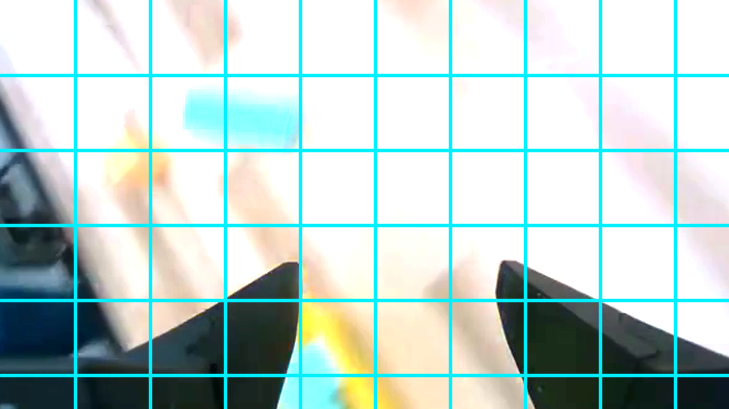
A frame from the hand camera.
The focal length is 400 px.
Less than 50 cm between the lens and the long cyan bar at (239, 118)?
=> yes
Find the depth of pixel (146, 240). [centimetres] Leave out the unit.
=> 32.7
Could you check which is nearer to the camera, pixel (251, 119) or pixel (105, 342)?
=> pixel (251, 119)
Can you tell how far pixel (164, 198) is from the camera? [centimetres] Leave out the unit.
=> 32.3
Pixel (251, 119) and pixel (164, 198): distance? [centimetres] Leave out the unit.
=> 10.5
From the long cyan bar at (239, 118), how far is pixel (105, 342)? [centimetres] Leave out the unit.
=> 22.4
